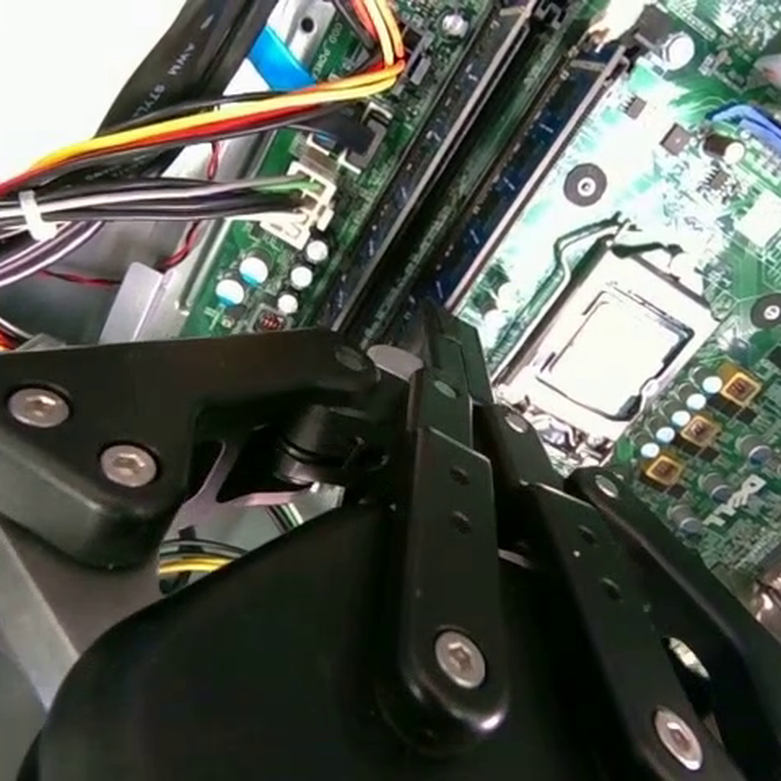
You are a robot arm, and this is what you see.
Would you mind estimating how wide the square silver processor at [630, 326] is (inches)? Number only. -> 2.1
